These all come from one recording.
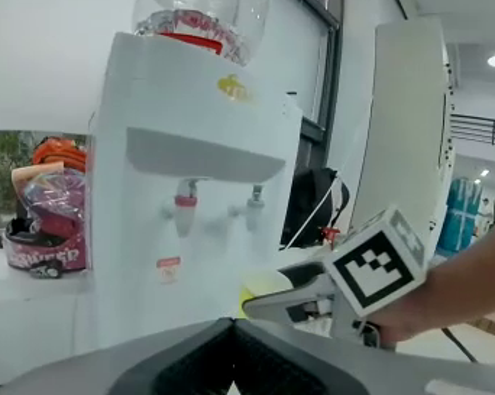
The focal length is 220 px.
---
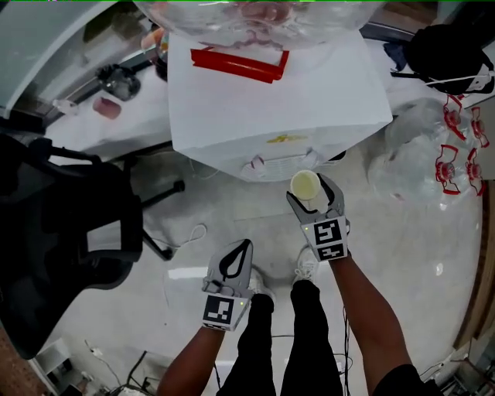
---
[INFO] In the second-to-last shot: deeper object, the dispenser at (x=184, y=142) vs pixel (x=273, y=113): Pixel (x=273, y=113)
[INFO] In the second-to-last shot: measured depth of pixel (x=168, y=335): 0.082 m
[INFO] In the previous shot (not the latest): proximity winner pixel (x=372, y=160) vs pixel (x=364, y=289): Pixel (x=364, y=289)
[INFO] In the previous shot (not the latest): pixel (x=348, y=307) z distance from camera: 0.185 m
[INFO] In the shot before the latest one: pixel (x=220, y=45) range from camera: 0.282 m
